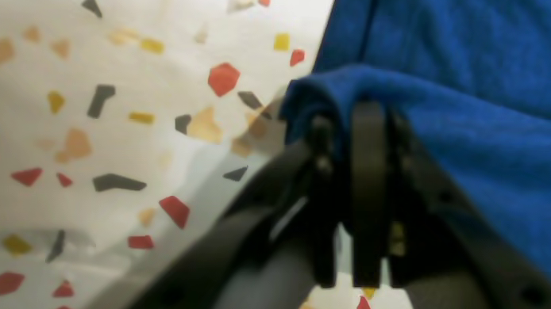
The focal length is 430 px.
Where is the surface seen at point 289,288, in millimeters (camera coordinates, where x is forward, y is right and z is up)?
(91, 3, -28)

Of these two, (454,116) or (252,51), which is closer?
(454,116)

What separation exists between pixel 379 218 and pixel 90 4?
6.18 inches

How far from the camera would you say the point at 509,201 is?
6.54 inches

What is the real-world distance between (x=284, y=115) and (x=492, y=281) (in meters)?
0.140

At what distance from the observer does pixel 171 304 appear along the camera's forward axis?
0.064 metres

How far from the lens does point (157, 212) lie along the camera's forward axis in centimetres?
19.3

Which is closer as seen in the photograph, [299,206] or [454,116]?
[299,206]

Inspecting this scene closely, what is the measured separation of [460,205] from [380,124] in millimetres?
34

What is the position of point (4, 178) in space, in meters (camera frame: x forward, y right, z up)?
(0.190, -0.104, -0.010)

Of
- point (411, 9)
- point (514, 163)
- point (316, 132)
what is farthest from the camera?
point (411, 9)

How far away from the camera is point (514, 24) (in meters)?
0.180

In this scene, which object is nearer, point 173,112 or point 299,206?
point 299,206

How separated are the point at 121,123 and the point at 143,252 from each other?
55 millimetres

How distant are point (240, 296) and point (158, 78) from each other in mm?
142

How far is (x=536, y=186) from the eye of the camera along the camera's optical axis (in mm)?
167

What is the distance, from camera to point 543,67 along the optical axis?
17.7 cm

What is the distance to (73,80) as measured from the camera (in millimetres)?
193

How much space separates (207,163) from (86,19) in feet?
0.249

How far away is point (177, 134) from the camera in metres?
0.194

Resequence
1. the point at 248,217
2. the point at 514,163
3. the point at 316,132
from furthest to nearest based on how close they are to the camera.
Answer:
1. the point at 514,163
2. the point at 316,132
3. the point at 248,217

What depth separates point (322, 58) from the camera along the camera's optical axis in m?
0.193

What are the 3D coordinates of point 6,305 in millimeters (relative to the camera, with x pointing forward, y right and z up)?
(178, -97, -56)
